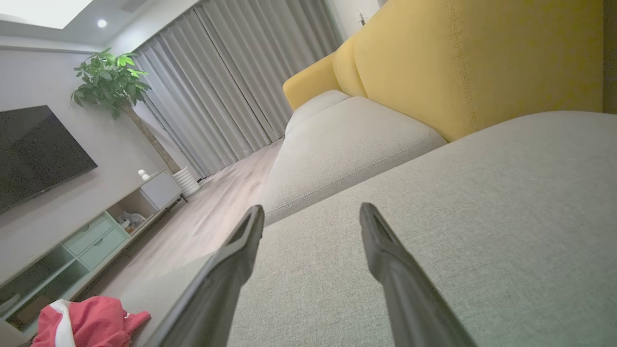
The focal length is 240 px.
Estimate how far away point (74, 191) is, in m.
2.132
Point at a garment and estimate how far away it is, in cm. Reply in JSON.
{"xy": [86, 320], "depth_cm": 32.9}
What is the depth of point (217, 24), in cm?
304.8
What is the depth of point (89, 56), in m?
2.870
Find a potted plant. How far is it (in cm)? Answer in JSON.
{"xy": [110, 79], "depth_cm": 248.9}
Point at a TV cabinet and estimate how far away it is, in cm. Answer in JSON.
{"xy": [97, 232], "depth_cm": 186.8}
